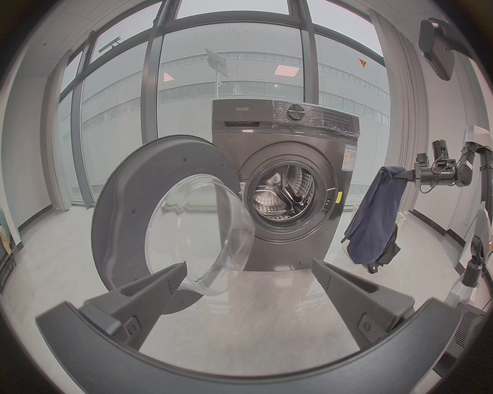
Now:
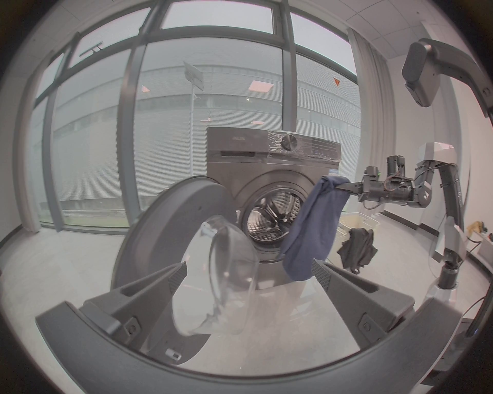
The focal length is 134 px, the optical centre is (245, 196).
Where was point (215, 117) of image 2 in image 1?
hidden
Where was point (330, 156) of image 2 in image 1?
[346, 130]
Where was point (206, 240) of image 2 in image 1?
[192, 194]
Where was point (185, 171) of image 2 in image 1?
hidden
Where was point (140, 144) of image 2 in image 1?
[164, 127]
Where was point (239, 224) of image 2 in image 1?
[244, 195]
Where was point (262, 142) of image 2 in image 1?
[267, 112]
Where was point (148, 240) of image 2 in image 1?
[128, 173]
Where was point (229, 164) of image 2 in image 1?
[234, 134]
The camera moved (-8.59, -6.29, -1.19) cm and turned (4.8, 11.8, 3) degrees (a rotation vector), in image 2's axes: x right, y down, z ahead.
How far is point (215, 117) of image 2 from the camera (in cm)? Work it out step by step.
Same point in image 1: hidden, so can't triangulate
Estimated depth ≈ 104.8 cm
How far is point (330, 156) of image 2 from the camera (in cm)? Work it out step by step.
Same point in image 1: (346, 130)
Lens distortion: too large to triangulate
Estimated depth ≈ 50.8 cm
